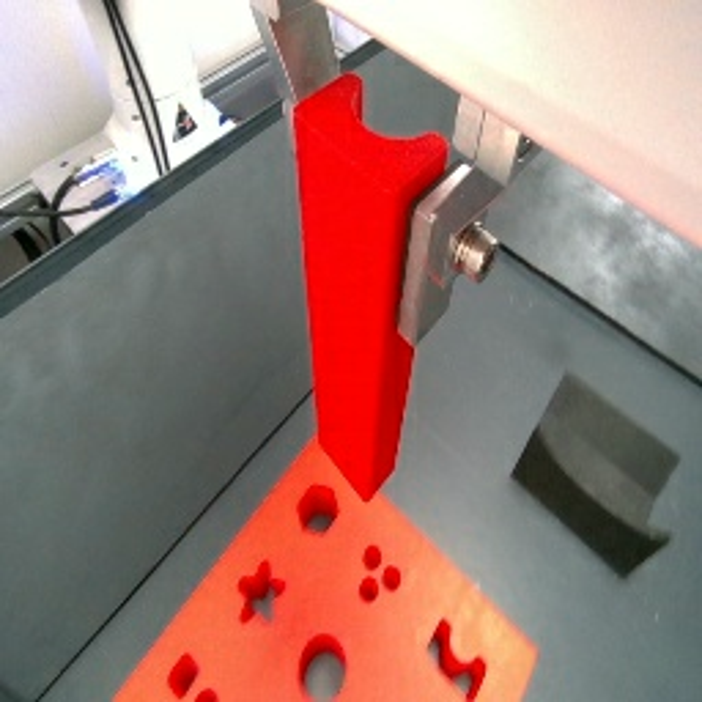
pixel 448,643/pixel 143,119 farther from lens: pixel 143,119
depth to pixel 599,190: 546 mm
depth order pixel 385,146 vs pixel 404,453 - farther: pixel 404,453
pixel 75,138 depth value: 765 mm
